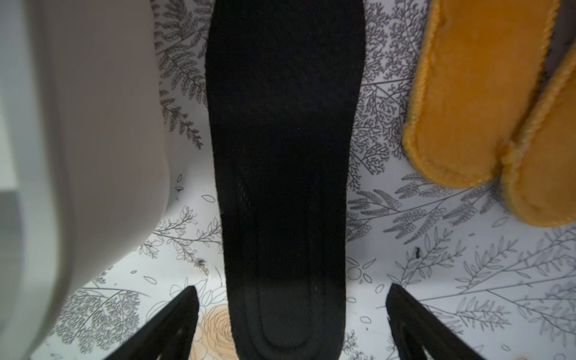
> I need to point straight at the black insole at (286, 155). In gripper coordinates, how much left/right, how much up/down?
0.1 in left, then 2.1 in up
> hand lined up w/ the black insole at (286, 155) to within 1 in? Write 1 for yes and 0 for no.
0
